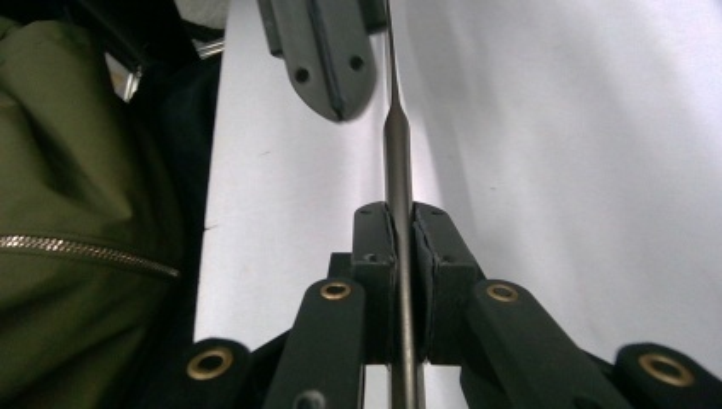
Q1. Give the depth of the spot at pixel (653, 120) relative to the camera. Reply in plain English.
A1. About 13.9 cm.

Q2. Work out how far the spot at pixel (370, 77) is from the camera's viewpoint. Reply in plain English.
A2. I'd say 8.4 cm.

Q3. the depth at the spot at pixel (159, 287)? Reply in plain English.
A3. About 22.1 cm.

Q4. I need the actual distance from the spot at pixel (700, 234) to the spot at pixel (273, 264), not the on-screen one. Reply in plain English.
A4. Looks like 15.4 cm.

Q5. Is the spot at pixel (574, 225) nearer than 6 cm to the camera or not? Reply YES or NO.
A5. NO

